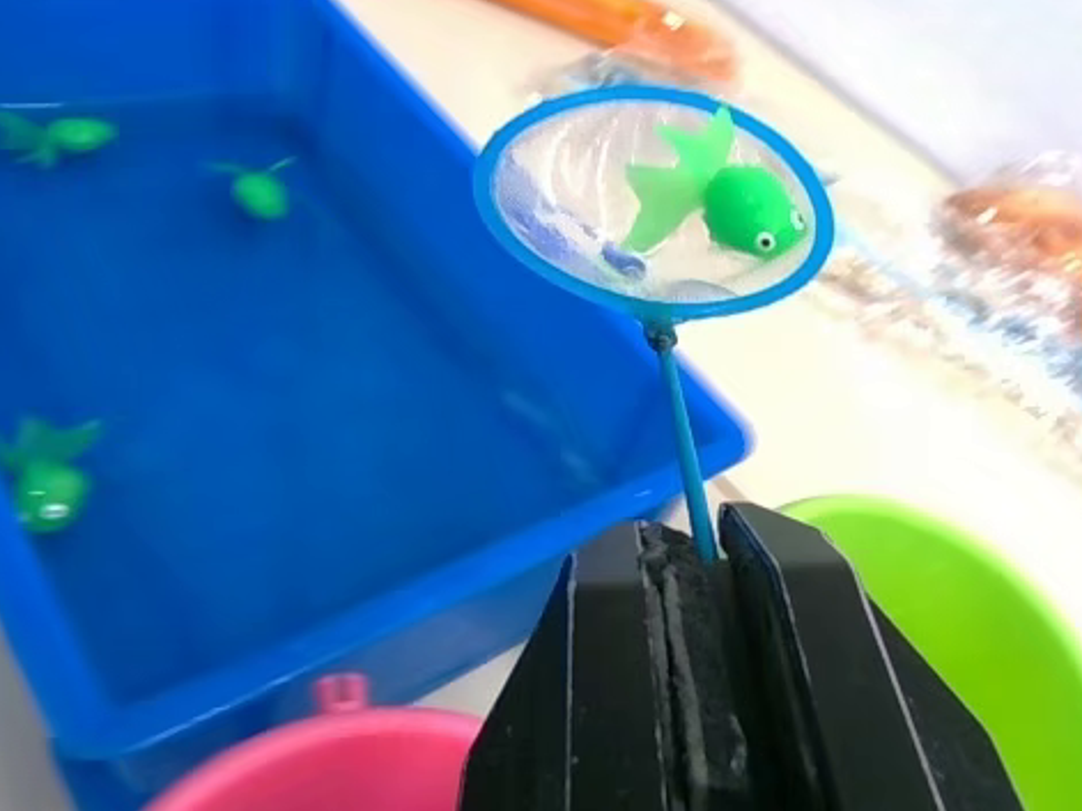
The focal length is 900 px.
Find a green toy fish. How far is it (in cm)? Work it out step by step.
Position in the image: (722, 189)
Opposite edges: (627, 176), (783, 184)
Span in the image = √((783 - 627)² + (184 - 176)²) = 156 px
Actual span ≈ 3.3 cm
Distance = focal length × actual span / span in the image = 900 × 3.3 / 156 = 19.0 cm
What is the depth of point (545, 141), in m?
0.19
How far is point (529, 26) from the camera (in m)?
0.58
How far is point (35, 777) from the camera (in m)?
0.21
